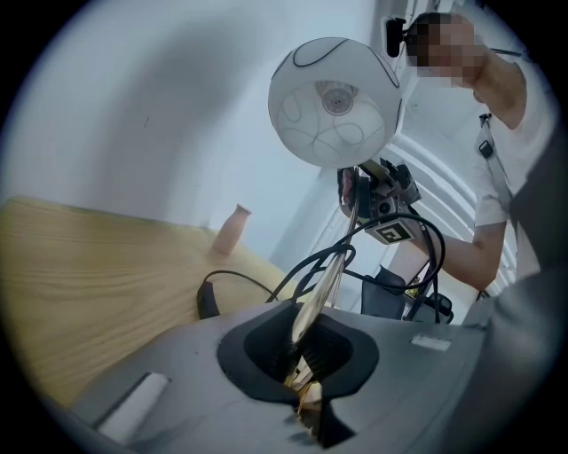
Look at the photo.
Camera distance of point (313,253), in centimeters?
116.4
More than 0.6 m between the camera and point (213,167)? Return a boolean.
False
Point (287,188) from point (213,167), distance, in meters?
0.590
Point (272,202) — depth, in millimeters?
771
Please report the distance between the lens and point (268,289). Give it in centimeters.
31.5
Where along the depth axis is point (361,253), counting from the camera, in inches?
49.5
